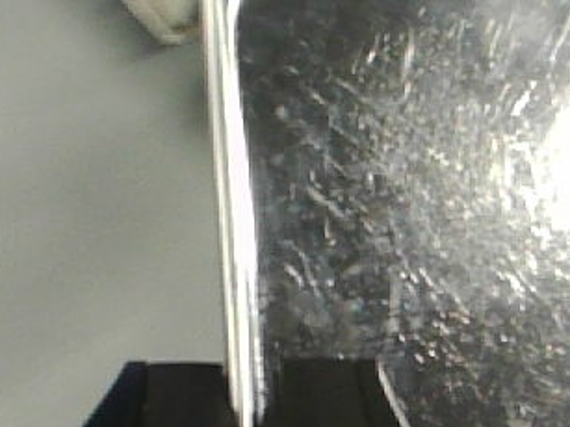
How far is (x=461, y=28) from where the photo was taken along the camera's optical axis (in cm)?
18.5

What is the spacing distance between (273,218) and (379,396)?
56mm

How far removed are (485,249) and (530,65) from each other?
0.044m

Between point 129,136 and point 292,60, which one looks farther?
point 129,136

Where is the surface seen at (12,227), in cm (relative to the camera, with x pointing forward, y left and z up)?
(121.6, 36.6, -1.9)

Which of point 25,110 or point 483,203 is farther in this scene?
point 25,110

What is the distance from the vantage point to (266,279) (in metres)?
0.154

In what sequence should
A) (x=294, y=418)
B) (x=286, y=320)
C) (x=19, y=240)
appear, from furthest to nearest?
(x=19, y=240), (x=286, y=320), (x=294, y=418)

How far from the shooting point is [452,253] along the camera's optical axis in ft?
0.546

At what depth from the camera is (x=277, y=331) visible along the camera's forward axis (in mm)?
151

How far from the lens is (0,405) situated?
110.8 cm

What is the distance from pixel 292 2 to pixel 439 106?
0.035 metres

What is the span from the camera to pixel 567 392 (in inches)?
6.48

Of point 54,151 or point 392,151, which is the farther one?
point 54,151

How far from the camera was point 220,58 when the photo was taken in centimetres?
16.5

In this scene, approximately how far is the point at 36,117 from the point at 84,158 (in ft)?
0.302

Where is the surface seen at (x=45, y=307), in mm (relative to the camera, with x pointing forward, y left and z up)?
(1189, 312, -122)

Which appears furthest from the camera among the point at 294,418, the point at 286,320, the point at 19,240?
the point at 19,240

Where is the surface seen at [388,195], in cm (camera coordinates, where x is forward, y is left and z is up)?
(16.8, -1.9, 0.3)

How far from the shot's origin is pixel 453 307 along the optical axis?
16.2cm

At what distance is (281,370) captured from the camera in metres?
0.113
